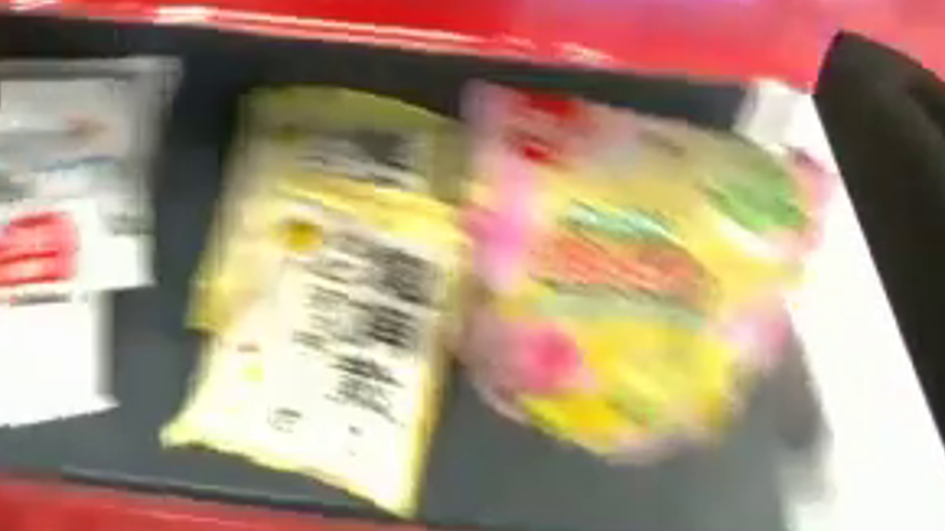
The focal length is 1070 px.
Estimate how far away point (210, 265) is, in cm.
65.9
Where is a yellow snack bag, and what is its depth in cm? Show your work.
Pixel: (317, 386)
Edge pixels: (236, 307), (445, 370)
Size in pixels = sqrt((445 - 236)^2 + (370 - 307)^2) = 218 px
True size: about 12.4 cm
Depth = focal length * true size / size in pixels = 1070 * 12.4 / 218 = 60.9 cm
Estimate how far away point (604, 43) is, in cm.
25.5
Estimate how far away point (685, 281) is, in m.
0.510
